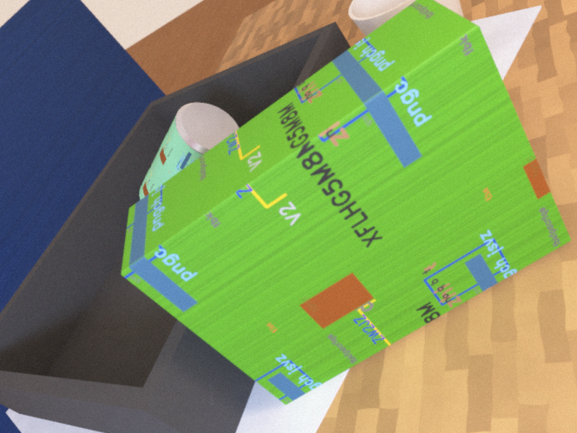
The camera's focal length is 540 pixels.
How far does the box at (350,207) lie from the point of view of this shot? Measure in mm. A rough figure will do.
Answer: 271 mm
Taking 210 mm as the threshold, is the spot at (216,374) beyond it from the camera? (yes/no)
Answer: yes
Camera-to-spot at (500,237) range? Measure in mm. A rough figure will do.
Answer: 301 mm
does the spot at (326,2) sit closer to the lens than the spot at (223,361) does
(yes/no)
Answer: no
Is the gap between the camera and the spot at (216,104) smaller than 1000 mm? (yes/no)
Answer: yes
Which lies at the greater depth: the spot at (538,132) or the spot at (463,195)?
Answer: the spot at (538,132)
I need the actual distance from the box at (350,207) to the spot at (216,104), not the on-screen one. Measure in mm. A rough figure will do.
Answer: 429 mm
